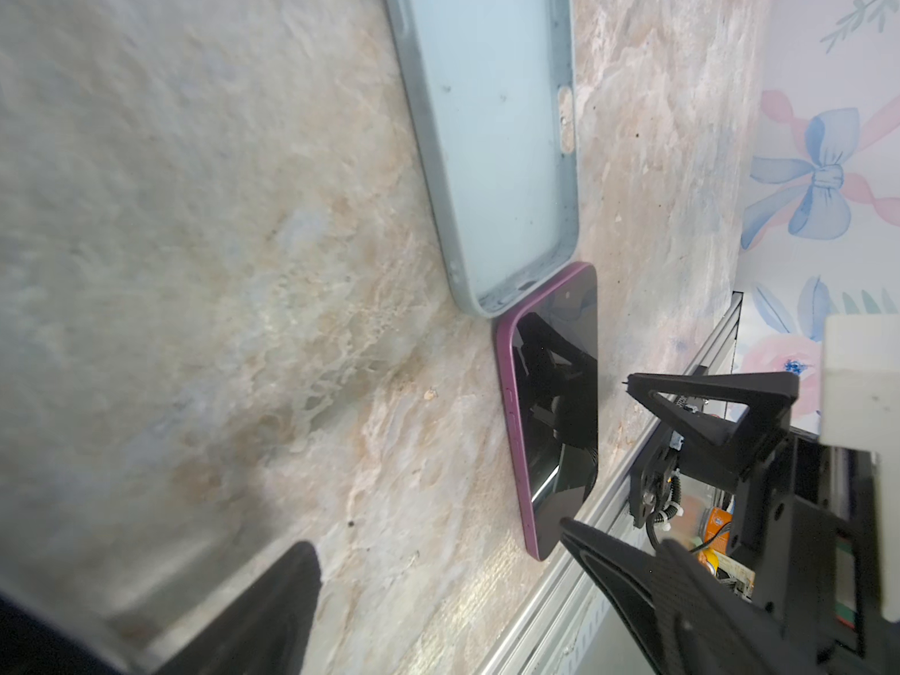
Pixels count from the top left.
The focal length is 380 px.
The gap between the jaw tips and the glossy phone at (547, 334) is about 9.8 cm.
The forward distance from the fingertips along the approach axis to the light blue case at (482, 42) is 9.0 cm.
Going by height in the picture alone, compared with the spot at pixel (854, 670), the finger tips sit higher.
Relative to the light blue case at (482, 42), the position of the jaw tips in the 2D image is lower.
